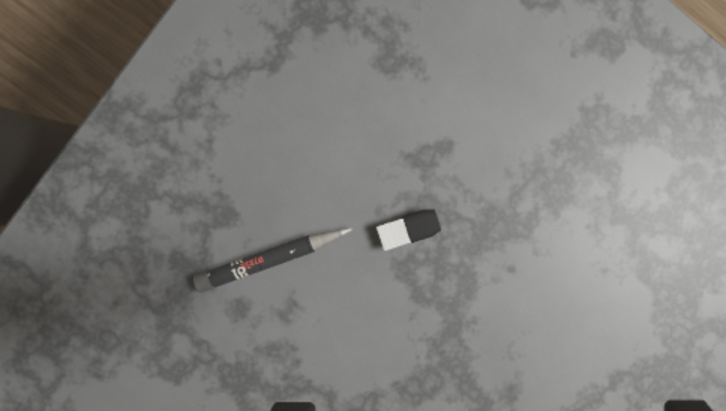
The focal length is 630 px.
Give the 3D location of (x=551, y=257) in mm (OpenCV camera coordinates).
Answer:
(120, 33, 387)

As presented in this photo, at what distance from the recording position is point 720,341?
385 millimetres

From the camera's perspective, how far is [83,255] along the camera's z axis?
392 millimetres

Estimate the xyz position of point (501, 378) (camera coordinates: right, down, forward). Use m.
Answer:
(0.089, 0.111, 0.388)

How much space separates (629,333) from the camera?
386mm

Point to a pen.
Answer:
(263, 260)

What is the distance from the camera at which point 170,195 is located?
1.283 ft

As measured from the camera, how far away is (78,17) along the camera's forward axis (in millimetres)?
999

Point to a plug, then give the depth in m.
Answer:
(410, 228), 0.374 m

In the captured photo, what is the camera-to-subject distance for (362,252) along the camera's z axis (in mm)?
389

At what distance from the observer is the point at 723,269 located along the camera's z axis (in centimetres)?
38.4

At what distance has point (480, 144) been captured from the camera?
0.387 m
